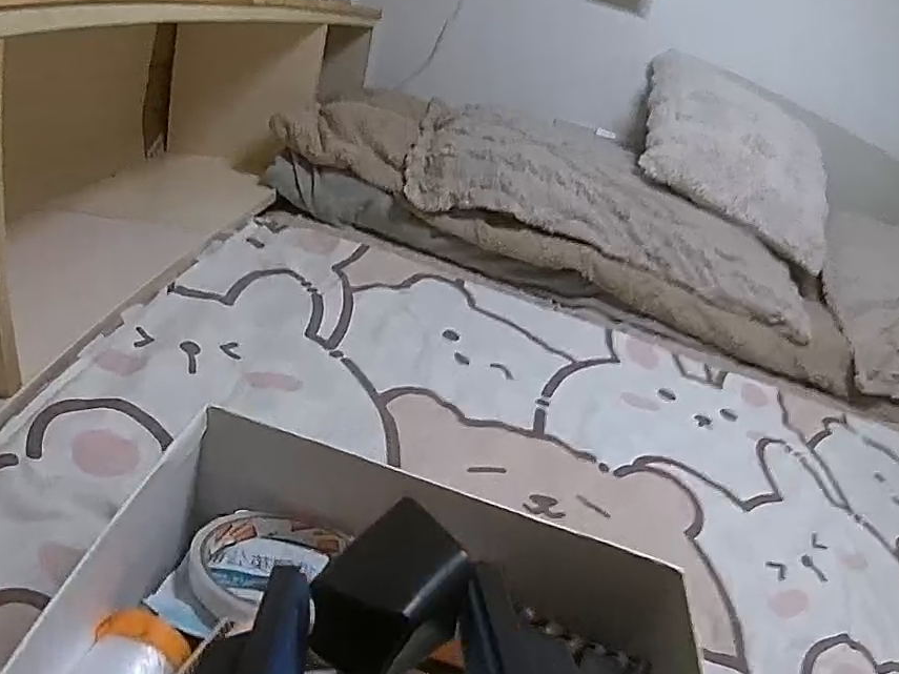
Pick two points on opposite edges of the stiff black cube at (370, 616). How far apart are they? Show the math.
Real span ≈ 3.3 cm
Edges: (324, 659), (455, 541)
Span in the image = √((455 − 324)² + (659 − 541)²) = 176 px
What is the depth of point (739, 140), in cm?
88.9
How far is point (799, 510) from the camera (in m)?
0.573
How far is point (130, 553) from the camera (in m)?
0.256
